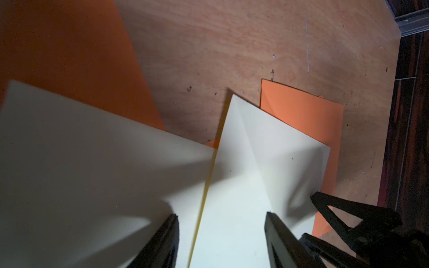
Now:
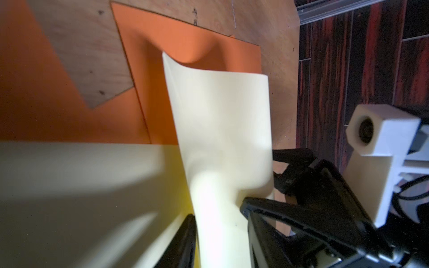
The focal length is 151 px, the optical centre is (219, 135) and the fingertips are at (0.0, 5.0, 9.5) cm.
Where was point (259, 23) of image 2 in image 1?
[336, 58]
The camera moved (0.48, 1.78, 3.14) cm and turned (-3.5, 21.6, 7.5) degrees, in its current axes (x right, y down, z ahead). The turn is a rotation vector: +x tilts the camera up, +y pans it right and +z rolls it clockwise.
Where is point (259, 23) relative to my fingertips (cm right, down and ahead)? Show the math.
Same point in image 1: (336, 58)
Lens distortion: small, but non-square pixels can throw off triangulation
Depth by eye ≈ 20.7 cm
Right of the camera ≈ 5.4 cm
Down from the camera ≈ -14.4 cm
Offset = (right, down, depth) − fingertips = (5.4, -14.4, 20.7) − (0.0, 5.0, 9.5) = (5.4, -19.4, 11.2) cm
Would closing now pinch that exact spot? no
